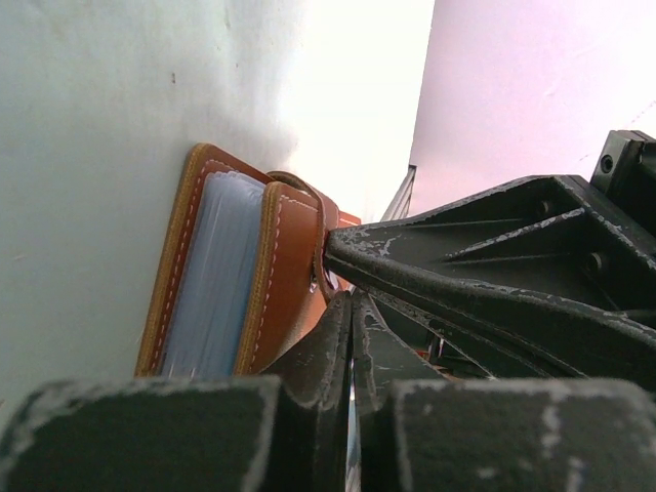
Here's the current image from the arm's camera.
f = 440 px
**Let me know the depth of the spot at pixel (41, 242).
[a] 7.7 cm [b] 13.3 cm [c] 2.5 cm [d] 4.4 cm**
[a] 7.7 cm

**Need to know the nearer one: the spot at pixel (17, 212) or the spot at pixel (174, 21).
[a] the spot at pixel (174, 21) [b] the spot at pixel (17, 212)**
[b] the spot at pixel (17, 212)

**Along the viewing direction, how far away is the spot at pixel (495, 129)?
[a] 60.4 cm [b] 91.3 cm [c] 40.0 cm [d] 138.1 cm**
[a] 60.4 cm

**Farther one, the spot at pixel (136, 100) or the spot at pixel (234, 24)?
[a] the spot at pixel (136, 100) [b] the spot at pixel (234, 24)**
[b] the spot at pixel (234, 24)

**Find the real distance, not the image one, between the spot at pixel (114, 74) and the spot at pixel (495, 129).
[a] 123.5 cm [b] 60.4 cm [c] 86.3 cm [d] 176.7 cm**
[b] 60.4 cm

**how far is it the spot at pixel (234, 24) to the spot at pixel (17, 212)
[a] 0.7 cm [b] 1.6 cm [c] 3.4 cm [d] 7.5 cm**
[d] 7.5 cm

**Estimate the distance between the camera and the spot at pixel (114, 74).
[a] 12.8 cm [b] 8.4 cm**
[b] 8.4 cm

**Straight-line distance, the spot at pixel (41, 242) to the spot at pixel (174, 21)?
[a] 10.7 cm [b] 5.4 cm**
[b] 5.4 cm

